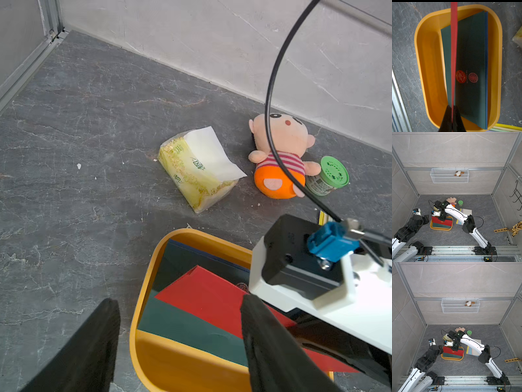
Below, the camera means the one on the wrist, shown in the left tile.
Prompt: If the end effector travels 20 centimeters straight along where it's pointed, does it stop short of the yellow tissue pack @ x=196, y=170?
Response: Yes

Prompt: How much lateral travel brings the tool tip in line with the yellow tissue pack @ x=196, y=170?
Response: Right 2.6 centimeters

